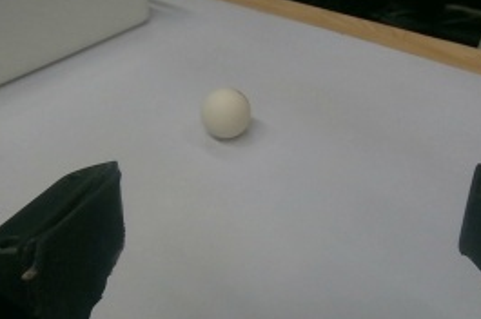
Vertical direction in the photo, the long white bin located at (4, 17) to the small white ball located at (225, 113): down.
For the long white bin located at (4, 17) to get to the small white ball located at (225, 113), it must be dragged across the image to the right.
